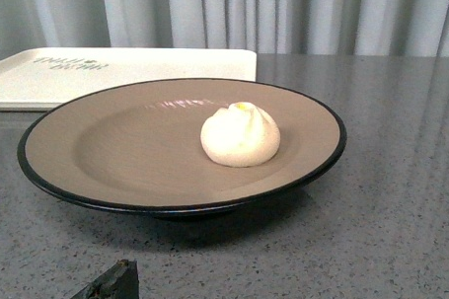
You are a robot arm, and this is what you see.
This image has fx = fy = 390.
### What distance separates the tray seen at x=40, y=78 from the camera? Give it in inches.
21.4

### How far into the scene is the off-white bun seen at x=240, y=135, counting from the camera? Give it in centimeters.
26.8

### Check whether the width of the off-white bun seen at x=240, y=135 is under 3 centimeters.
Nope.

